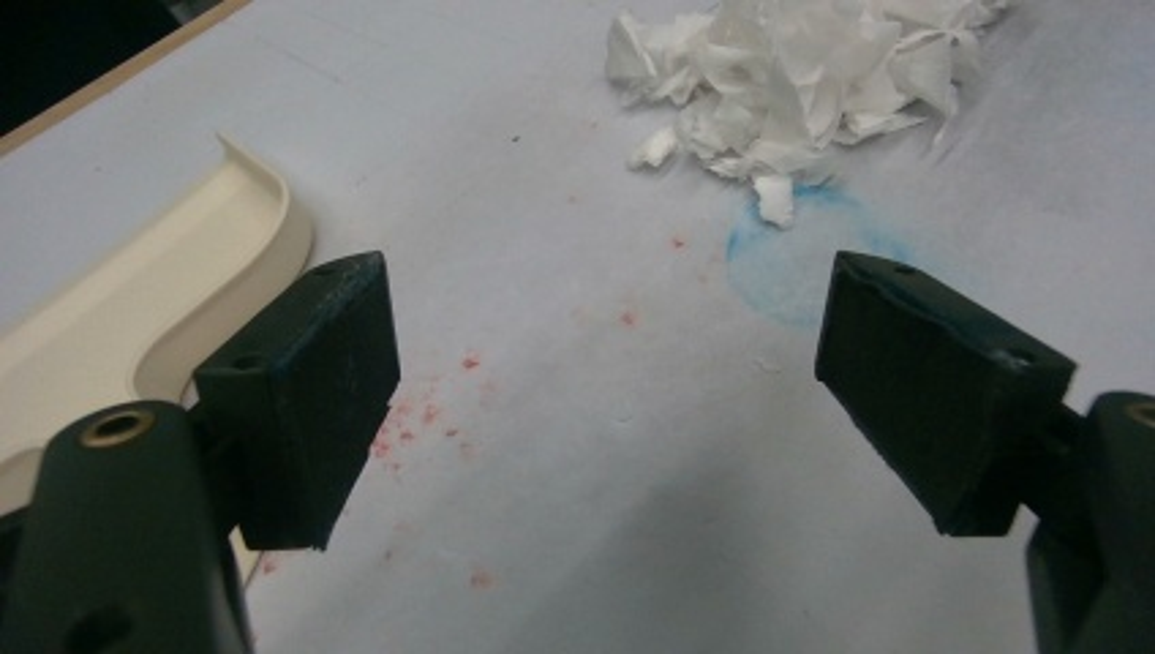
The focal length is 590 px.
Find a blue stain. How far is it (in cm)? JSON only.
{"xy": [780, 260], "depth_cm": 16.1}
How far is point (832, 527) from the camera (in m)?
0.120
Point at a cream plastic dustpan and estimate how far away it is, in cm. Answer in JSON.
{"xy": [110, 347], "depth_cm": 20.7}
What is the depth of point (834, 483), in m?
0.125
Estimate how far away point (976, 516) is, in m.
0.076
